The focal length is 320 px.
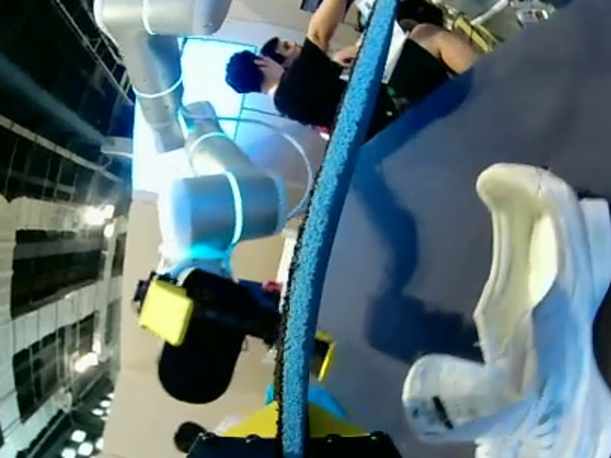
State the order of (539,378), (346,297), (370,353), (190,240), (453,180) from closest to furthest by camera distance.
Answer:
(539,378) < (190,240) < (453,180) < (370,353) < (346,297)

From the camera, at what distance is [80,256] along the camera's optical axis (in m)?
5.168

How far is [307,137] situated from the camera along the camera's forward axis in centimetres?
212.8

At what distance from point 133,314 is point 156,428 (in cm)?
97.4

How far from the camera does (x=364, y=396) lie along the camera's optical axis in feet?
1.696

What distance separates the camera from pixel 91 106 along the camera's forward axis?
455.1 cm

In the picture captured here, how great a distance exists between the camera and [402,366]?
438mm

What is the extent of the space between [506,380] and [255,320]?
0.195 metres

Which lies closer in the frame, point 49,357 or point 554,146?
point 554,146

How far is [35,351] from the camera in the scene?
12.015 ft

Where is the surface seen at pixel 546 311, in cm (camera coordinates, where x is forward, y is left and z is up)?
(13.8, -13.8, -4.0)

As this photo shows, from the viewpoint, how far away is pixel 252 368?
2.492 metres

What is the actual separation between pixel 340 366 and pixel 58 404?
671.4cm

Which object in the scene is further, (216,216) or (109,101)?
(109,101)

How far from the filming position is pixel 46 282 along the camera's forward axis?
410.0 cm

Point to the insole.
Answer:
(320, 244)

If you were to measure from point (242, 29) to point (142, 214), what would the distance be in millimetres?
1671

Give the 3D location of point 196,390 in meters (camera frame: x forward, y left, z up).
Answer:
(0.233, 0.092, -0.134)

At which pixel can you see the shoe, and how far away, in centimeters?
[543,365], 13.2 centimeters
